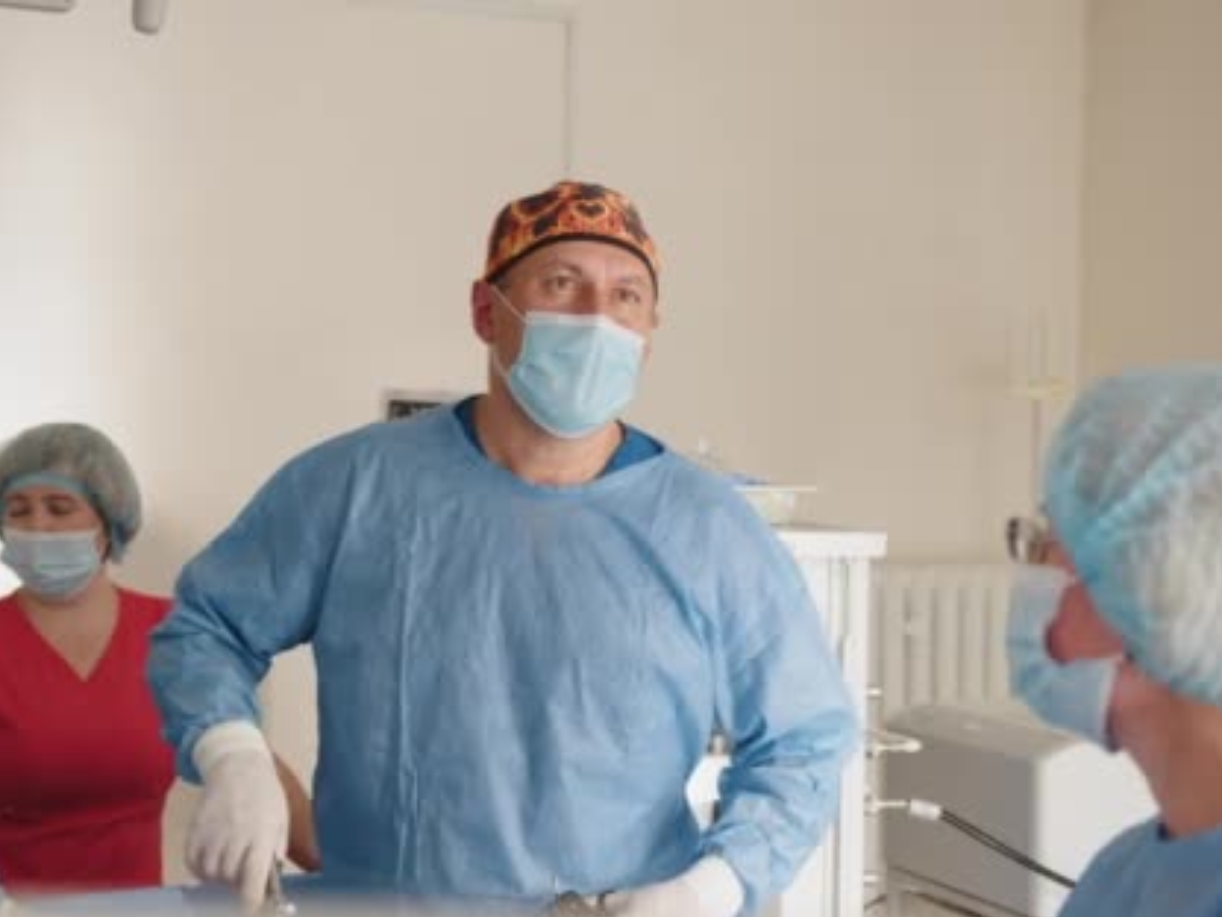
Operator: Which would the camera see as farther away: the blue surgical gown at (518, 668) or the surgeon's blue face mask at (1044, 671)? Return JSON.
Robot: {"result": "blue surgical gown"}
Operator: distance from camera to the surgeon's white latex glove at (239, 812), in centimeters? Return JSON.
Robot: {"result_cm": 217.8}
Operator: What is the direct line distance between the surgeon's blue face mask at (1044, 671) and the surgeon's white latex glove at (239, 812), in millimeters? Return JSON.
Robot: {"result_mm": 712}
